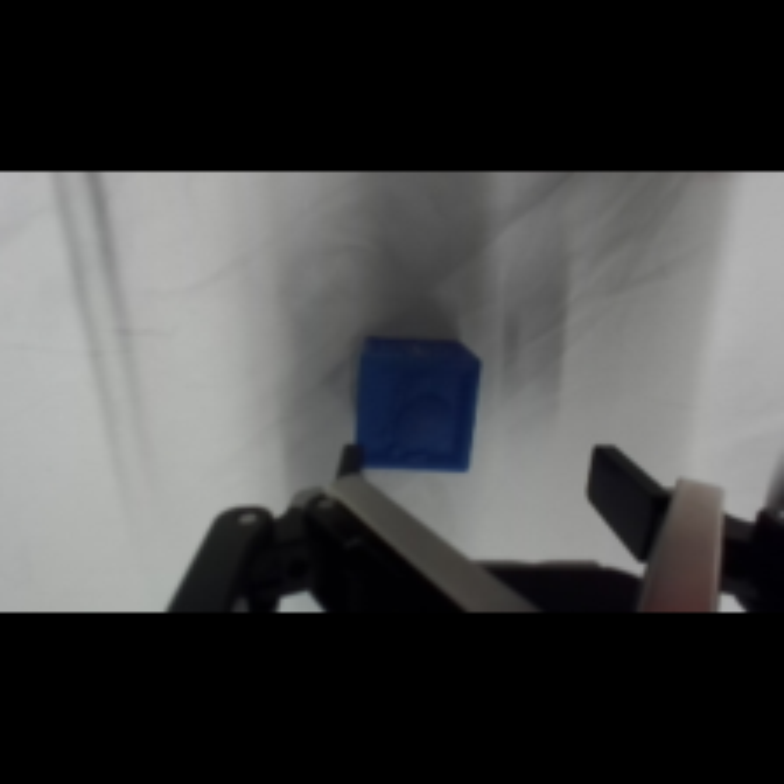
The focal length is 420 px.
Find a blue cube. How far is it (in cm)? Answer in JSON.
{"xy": [418, 404], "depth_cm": 19.5}
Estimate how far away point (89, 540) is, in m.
0.261
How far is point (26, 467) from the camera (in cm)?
24.8
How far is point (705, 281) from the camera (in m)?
0.233
